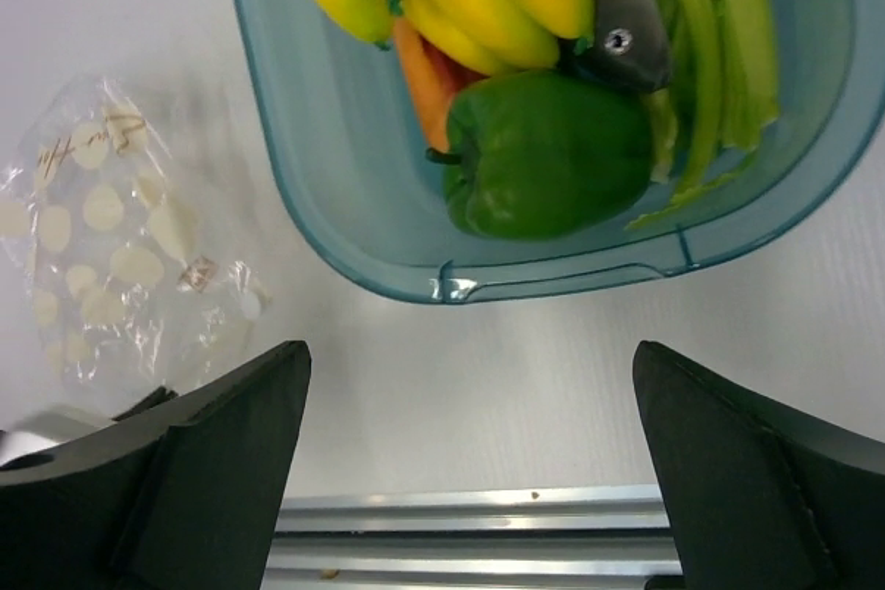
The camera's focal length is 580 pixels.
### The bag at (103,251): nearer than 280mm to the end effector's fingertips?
no

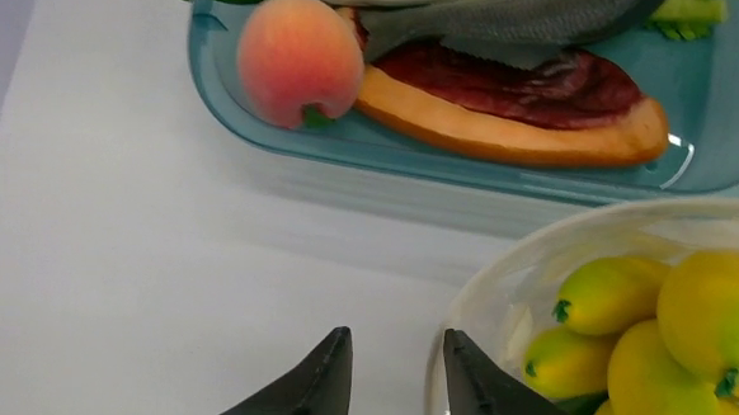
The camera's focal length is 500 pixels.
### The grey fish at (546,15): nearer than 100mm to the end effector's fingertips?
no

